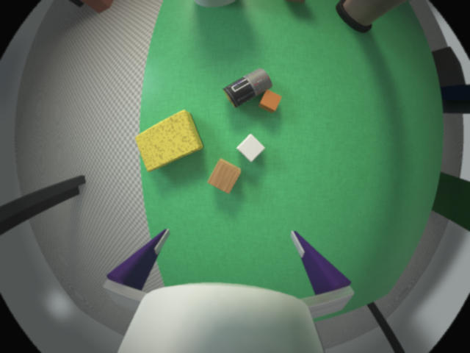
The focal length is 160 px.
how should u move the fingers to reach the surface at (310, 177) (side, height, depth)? Right by 0.125 m / up by 0.009 m / forward by 0.135 m.
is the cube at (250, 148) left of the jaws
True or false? False.
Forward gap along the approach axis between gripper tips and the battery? About 0.108 m.
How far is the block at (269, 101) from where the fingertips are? About 0.175 m.
